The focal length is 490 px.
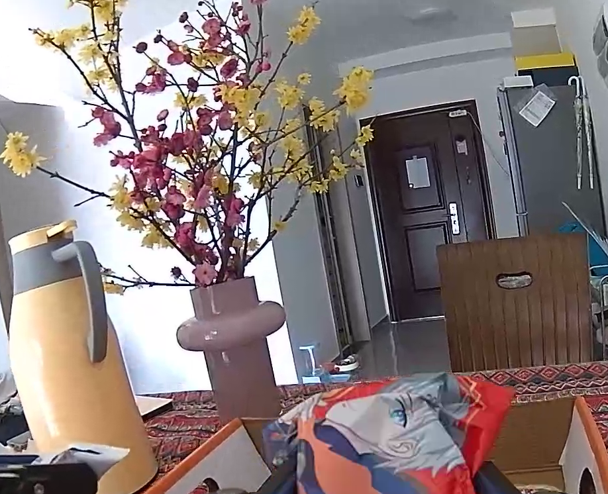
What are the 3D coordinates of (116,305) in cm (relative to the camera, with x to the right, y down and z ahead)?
(-139.9, 37.3, 347.6)

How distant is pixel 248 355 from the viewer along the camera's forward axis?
62.4cm

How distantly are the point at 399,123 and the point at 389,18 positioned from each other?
4.234ft

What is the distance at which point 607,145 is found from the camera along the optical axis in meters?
2.298

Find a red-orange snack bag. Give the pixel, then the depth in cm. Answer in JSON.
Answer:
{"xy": [389, 474], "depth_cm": 10.9}

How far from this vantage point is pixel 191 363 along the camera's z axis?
320.9 centimetres

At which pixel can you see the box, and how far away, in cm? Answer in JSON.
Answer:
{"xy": [581, 447], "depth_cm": 29.6}

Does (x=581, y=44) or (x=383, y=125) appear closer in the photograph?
(x=581, y=44)

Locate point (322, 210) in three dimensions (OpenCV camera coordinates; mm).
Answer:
(137, -287, 3858)

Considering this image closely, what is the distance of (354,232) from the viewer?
170.60 inches

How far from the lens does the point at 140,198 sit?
0.526 meters

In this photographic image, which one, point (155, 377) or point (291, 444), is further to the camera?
point (155, 377)

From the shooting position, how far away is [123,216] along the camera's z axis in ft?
1.691

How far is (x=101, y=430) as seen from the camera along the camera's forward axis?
47.1 cm

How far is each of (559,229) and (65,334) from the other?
9.560 ft

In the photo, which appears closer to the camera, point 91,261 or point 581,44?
point 91,261

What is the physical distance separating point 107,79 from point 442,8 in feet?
11.898

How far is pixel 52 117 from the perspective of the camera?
137.07 inches

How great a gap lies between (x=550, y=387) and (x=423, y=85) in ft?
14.355
